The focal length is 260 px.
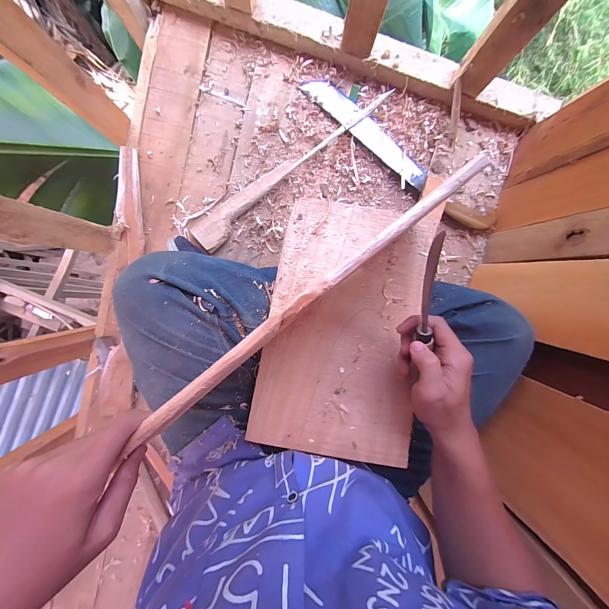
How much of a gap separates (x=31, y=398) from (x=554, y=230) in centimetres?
107.9

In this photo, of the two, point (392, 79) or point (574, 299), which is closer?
point (574, 299)

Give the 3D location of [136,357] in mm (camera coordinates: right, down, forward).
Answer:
(-203, 64, 311)

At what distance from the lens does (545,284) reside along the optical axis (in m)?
0.38

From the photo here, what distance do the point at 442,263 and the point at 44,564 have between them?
607 millimetres

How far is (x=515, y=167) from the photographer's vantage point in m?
0.48

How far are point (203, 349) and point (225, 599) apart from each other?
20.7 centimetres

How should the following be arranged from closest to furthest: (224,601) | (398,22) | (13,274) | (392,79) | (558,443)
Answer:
(224,601), (558,443), (392,79), (398,22), (13,274)

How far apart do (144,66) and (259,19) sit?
0.21 meters

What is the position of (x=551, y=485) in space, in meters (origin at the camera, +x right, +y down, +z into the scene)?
(0.287, 0.211, 0.299)

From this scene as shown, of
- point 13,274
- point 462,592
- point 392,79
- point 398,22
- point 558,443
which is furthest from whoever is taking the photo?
point 13,274

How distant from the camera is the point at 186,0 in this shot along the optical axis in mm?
412

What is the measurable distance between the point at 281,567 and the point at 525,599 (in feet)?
0.77

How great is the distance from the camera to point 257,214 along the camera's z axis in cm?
49.4

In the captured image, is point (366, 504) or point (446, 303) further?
point (446, 303)

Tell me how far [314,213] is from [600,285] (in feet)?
1.18

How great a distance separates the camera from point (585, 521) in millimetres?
263

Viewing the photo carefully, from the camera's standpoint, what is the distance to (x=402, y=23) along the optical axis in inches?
54.71

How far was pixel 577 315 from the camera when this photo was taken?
12.77 inches

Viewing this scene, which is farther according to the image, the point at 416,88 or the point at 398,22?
the point at 398,22

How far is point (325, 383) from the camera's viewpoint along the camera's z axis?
0.33m

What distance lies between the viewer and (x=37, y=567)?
5.97 inches

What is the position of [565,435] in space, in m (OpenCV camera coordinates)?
(0.302, 0.151, 0.297)
